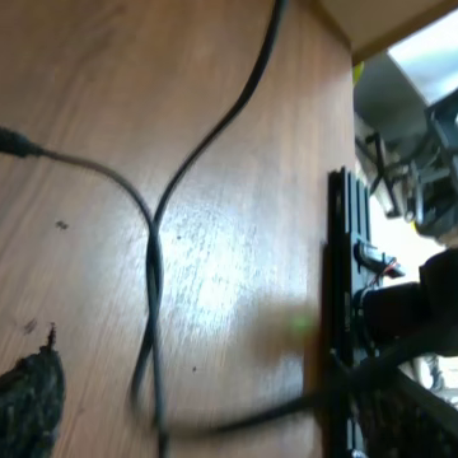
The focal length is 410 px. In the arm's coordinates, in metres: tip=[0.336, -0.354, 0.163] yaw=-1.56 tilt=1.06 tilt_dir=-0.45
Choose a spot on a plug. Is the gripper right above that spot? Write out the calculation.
Plug: at (4, 139)
Where the gripper would land: (7, 399)
Offset right in the image ~ -0.035 m
Offset up in the image ~ 0.149 m
Image right, in the arm's axes = (cos(yaw), sin(yaw)) = (cos(-1.56), sin(-1.56)) = (0.011, -1.000)
Image up, in the arm's axes = (-sin(yaw), cos(yaw)) = (1.000, 0.011)
Move = offset right * image right + offset up * image up = -0.035 * (0.011, -1.000) + 0.149 * (1.000, 0.011) = (0.149, 0.037) m
New position = tip + move = (0.336, -0.354) + (0.149, 0.037) = (0.485, -0.317) m
Distance to move = sqrt(0.149**2 + 0.037**2) = 0.154 m
Lined up (within 0.02 m)? 0.154 >= 0.02, so no
